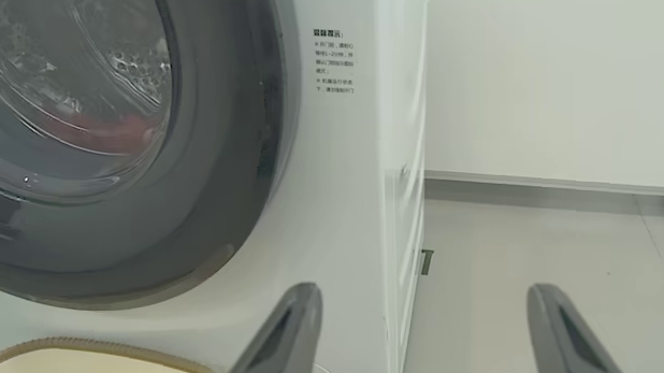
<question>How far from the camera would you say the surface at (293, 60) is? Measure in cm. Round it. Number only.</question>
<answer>38</answer>
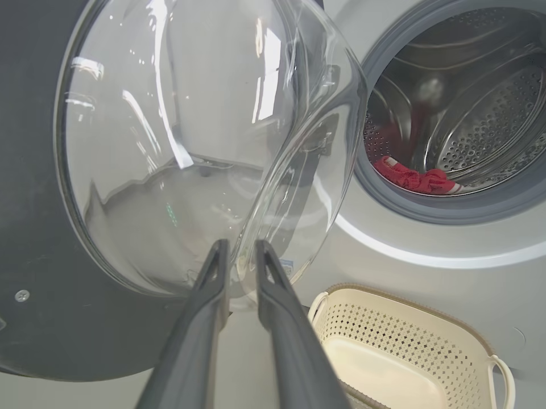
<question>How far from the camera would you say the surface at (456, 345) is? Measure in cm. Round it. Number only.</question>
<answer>49</answer>
